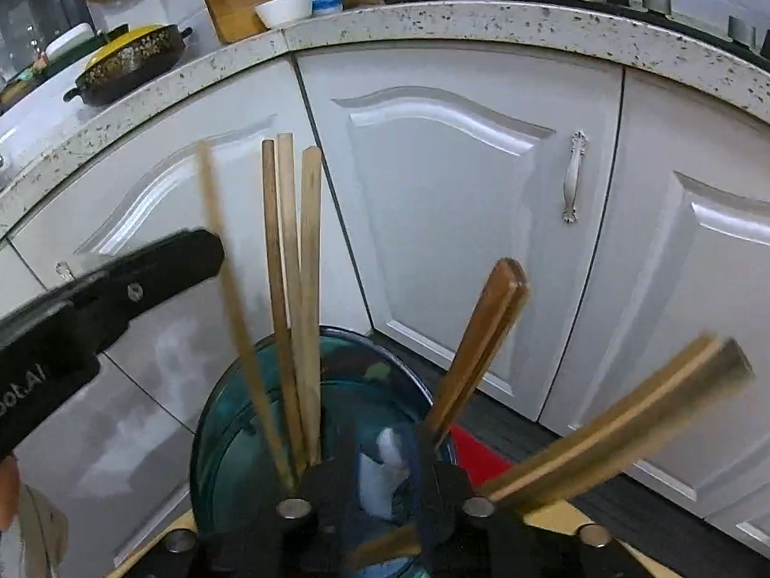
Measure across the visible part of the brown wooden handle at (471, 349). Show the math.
True size ≈ 1.0 cm
Edges: (459, 344), (493, 360)
Size in the image = √((493 - 459)² + (360 - 344)²) = 38 px
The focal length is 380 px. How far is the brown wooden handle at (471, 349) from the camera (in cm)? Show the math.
Distance = focal length · true size / size in the image = 380 · 1.0 / 38 = 10.0 cm
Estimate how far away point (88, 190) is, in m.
0.328
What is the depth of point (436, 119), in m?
0.388
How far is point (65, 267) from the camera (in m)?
0.344
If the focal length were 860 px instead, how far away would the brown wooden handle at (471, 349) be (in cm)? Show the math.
Distance = focal length · true size / size in the image = 860 · 1.0 / 38 = 22.6 cm
